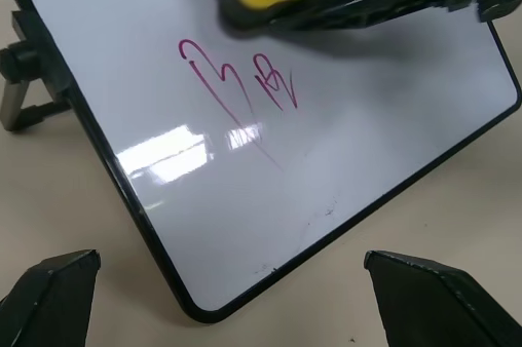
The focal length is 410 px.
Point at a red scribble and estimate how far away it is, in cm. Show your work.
Position in the image: (270, 81)
Opposite edges: (258, 53), (297, 107)
Size in pixels = √((297 - 258)² + (107 - 53)²) = 67 px
Physical size ≈ 3.1 cm
Depth = focal length × physical size / size in pixels = 410 × 3.1 / 67 = 19.0 cm
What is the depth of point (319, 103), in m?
0.195
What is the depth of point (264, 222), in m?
0.176
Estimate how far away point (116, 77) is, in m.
0.157
